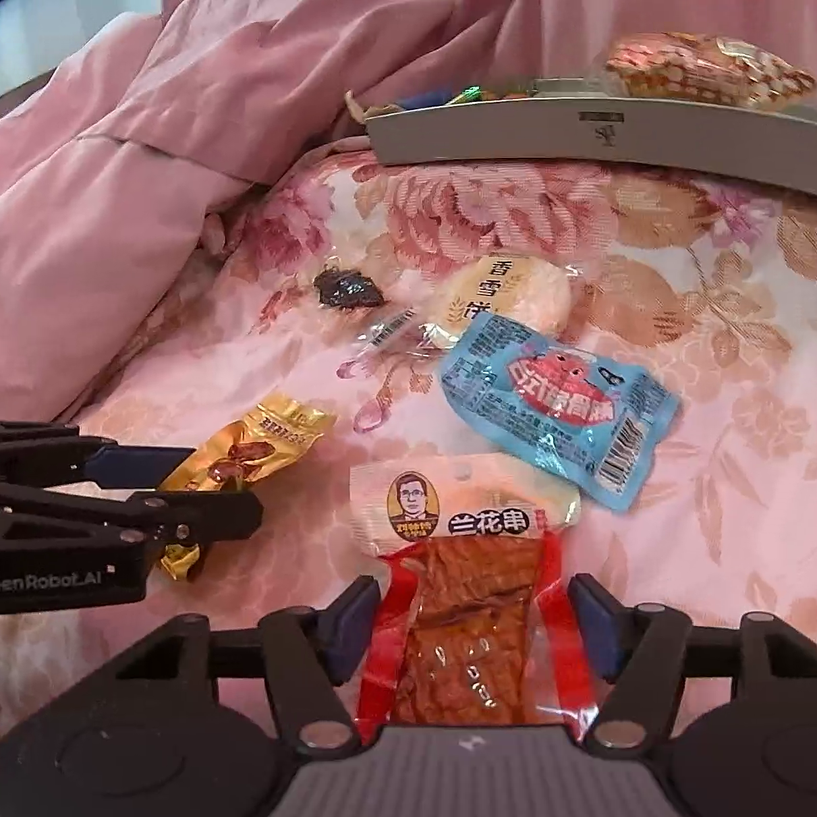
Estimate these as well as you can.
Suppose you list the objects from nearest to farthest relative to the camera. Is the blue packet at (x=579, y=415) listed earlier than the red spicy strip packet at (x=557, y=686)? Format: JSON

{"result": "no"}

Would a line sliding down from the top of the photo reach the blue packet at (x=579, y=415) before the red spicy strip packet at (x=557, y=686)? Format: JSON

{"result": "yes"}

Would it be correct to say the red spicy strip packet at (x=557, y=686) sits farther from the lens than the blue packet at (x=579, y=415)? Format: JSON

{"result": "no"}

